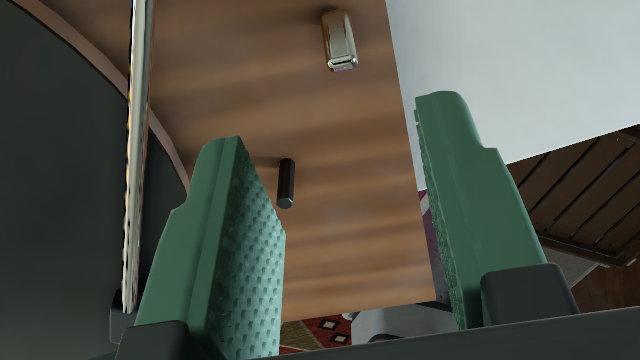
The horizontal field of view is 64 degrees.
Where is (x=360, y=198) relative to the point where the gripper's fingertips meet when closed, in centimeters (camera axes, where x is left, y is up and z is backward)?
(-1.6, -1.1, -13.9)

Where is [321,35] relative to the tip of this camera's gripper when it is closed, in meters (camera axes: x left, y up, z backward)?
(0.005, 0.057, -0.077)

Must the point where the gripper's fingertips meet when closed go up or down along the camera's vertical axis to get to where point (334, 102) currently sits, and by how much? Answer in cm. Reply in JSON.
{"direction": "up", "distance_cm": 3.3}

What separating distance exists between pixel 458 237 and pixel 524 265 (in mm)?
11

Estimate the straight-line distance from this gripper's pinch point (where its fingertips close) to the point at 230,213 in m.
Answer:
0.036

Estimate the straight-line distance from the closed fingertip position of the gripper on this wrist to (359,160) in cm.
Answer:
12.3

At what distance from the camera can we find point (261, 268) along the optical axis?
0.119 meters

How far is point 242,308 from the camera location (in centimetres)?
10.3

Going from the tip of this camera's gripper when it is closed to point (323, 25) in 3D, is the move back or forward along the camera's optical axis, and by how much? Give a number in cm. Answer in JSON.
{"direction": "forward", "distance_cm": 6.5}

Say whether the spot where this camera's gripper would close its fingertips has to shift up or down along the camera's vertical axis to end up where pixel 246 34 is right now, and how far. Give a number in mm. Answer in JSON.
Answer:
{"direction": "up", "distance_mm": 57}

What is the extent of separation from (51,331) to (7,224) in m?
0.099

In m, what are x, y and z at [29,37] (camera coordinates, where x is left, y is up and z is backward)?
(0.106, 0.052, -0.189)

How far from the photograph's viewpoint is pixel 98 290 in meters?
0.294

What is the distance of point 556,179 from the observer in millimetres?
1109

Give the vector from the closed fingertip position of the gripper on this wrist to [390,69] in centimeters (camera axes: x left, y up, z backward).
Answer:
(-2.4, 4.5, -8.8)

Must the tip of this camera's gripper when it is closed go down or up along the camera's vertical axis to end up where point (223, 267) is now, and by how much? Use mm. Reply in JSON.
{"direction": "down", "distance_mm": 18}

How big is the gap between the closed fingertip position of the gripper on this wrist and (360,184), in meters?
0.133

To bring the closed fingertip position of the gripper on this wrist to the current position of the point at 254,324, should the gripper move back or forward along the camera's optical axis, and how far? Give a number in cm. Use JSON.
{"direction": "back", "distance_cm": 2.6}

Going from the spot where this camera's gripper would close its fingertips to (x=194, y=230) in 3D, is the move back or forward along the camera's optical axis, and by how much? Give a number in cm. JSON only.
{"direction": "back", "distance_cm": 3.1}

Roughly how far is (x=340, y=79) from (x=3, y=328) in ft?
0.868
